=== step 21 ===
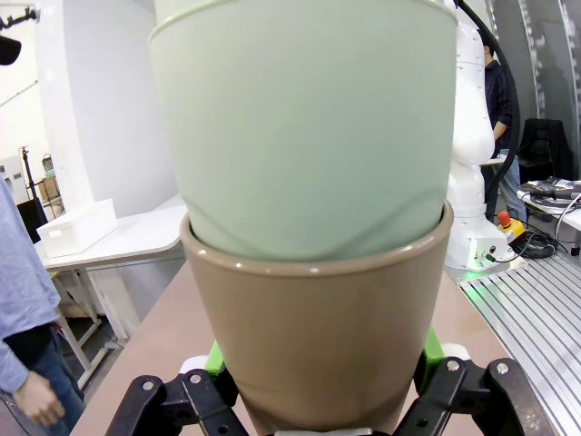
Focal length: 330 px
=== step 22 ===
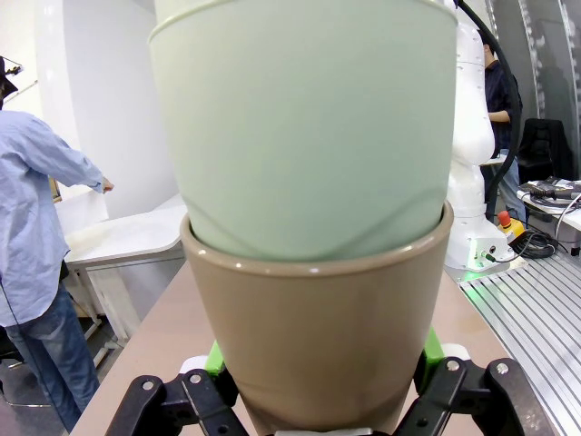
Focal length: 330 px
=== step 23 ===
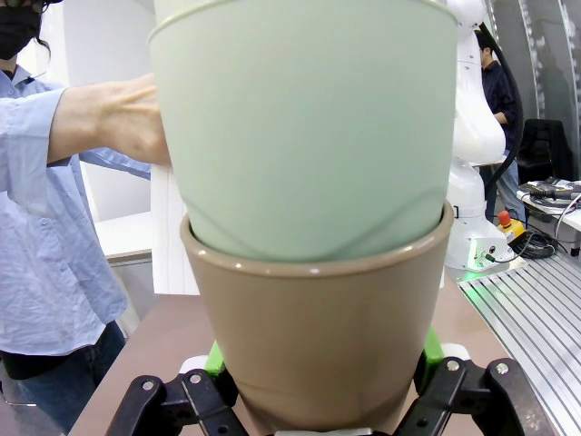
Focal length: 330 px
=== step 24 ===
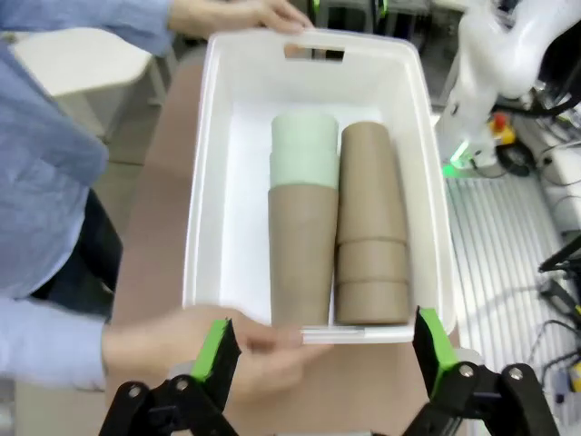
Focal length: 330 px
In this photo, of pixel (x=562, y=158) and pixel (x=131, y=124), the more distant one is pixel (x=131, y=124).
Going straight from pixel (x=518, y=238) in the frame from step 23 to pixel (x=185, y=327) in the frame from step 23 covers 93 centimetres.
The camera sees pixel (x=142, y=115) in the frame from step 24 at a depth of 156 centimetres.
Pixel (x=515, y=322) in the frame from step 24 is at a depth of 65 centimetres.
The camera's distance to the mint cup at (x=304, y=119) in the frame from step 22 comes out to 6 centimetres.
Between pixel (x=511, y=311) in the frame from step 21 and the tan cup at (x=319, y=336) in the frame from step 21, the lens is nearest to the tan cup at (x=319, y=336) in the frame from step 21.
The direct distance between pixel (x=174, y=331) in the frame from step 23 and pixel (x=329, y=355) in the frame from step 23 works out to 55 centimetres.
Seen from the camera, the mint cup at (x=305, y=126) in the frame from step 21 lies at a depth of 6 centimetres.
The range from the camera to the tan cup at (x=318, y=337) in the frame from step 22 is 7 centimetres.
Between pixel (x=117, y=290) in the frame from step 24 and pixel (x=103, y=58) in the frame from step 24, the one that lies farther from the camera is pixel (x=103, y=58) in the frame from step 24.
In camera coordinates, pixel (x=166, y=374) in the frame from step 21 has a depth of 44 centimetres.
